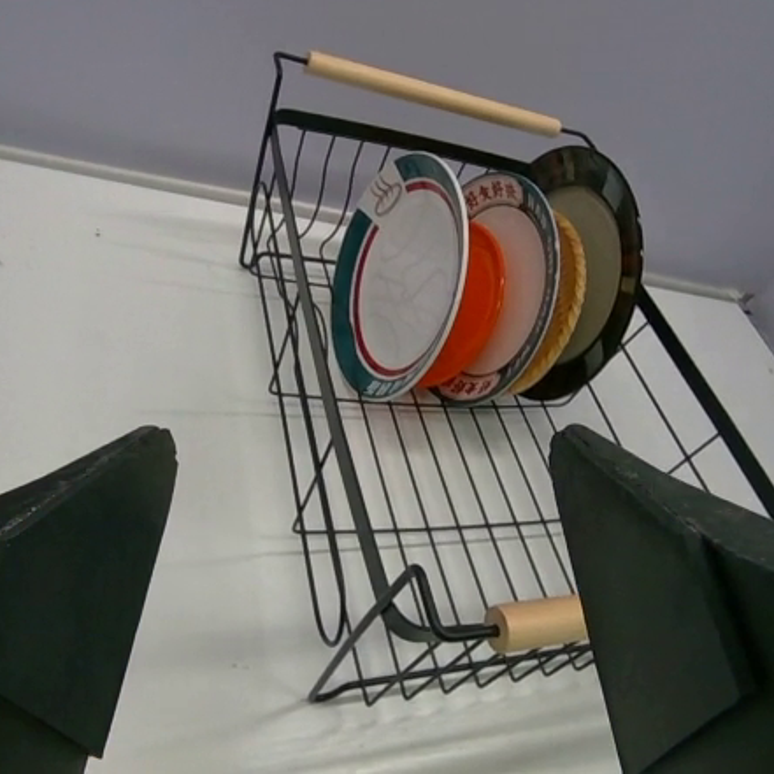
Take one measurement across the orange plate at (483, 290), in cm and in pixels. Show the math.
True span ≈ 11.9 cm
Edges: (449, 377), (494, 237)
Apparent span = √((494 − 449)² + (377 − 237)²) = 147 px
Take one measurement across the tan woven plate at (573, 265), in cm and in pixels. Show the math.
True span ≈ 12.3 cm
Edges: (537, 380), (576, 232)
Apparent span = √((576 − 537)² + (380 − 232)²) = 153 px
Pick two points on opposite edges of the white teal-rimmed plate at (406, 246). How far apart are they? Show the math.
True span ≈ 19.7 cm
Edges: (375, 399), (424, 152)
Apparent span = √((424 − 375)² + (399 − 152)²) = 252 px
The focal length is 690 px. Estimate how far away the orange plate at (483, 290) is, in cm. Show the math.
Distance from the camera = focal length × true span / apparent span = 690 × 11.9 / 147 = 55.9 cm
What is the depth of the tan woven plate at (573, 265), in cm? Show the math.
Distance from the camera = focal length × true span / apparent span = 690 × 12.3 / 153 = 55.5 cm
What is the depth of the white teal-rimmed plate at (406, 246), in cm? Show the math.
Distance from the camera = focal length × true span / apparent span = 690 × 19.7 / 252 = 53.9 cm
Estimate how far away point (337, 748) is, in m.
0.396
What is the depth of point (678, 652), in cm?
8.8
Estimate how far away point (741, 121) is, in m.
0.777
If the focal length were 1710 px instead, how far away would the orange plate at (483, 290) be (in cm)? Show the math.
Distance from the camera = focal length × true span / apparent span = 1710 × 11.9 / 147 = 138.4 cm
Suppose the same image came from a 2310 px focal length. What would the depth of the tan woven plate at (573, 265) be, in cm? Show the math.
Distance from the camera = focal length × true span / apparent span = 2310 × 12.3 / 153 = 185.7 cm
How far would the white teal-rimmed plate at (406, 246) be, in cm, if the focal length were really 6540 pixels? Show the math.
Distance from the camera = focal length × true span / apparent span = 6540 × 19.7 / 252 = 511.3 cm
